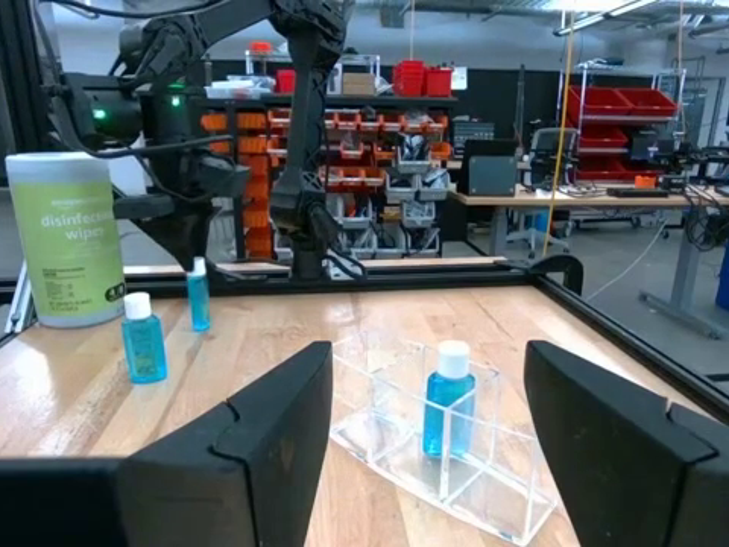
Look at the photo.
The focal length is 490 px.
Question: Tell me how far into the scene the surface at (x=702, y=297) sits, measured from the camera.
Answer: 3.25 m

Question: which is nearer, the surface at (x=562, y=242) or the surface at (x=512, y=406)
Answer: The surface at (x=512, y=406)

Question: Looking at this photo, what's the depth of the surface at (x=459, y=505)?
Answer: 0.33 m

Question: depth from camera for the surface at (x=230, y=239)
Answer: 2.68 m

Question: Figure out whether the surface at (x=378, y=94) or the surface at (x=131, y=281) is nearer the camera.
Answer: The surface at (x=131, y=281)

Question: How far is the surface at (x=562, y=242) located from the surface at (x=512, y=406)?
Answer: 4.22 m

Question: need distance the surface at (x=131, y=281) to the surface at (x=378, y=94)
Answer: 1.77 m

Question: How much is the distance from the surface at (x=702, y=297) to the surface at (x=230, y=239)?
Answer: 3.11 m

